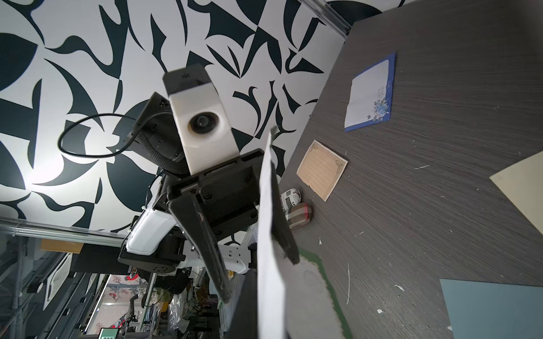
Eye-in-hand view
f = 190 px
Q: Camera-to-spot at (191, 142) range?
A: Roughly 135 mm
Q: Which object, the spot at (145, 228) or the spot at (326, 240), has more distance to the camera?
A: The spot at (326, 240)
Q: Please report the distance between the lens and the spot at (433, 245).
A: Roughly 319 mm
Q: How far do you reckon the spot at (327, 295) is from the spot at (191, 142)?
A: Roughly 120 mm
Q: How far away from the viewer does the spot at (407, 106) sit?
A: Roughly 414 mm
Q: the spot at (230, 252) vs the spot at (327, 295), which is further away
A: The spot at (230, 252)
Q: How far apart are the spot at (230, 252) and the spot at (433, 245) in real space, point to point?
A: Roughly 454 mm
